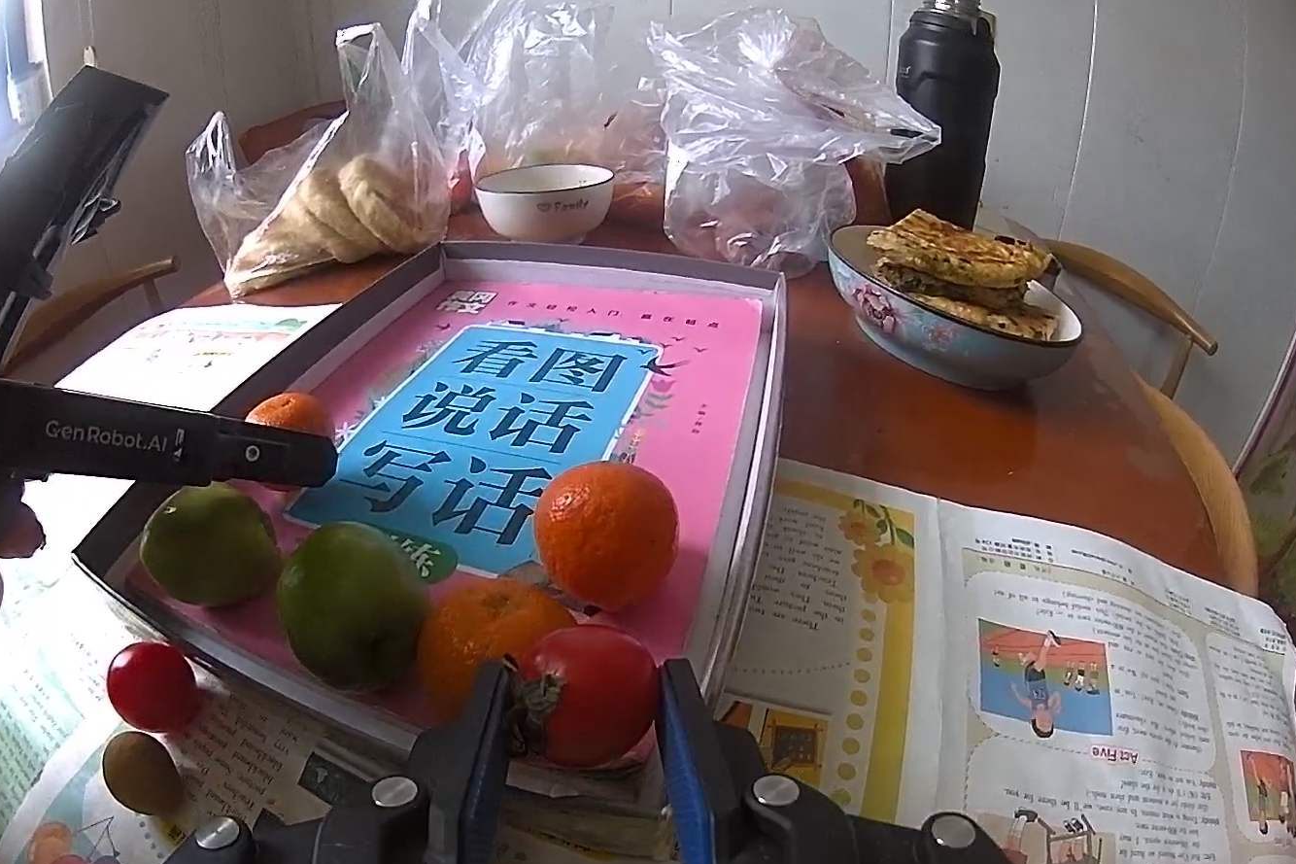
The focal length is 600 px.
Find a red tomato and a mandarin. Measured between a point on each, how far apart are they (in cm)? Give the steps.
Red tomato: at (586, 683), depth ~ 10.6 cm
Mandarin: at (607, 525), depth ~ 15.9 cm
Difference in the image plane ~ 2.9 cm
Depth difference = 15.9 - 10.6 = 5.3 cm
Straight-line distance = sqrt(difference in the image plane**2 + depth difference**2) = sqrt(2.9**2 + 5.3**2) = 6.0 cm
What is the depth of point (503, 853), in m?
0.14
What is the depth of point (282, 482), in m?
0.18
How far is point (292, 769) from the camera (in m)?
0.15
